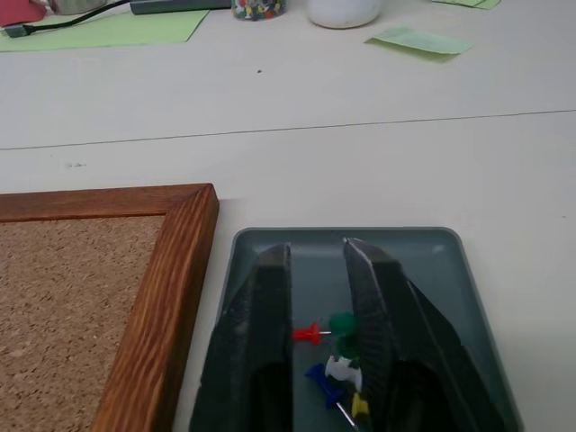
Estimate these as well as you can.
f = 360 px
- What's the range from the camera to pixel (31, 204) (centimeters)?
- 17.8 centimeters
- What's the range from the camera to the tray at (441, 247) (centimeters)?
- 14.8 centimeters
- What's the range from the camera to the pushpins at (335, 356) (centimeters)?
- 12.2 centimeters
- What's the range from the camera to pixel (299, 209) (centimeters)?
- 17.7 centimeters
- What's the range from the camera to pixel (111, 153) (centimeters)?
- 21.9 centimeters
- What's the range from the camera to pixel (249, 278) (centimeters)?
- 7.6 centimeters
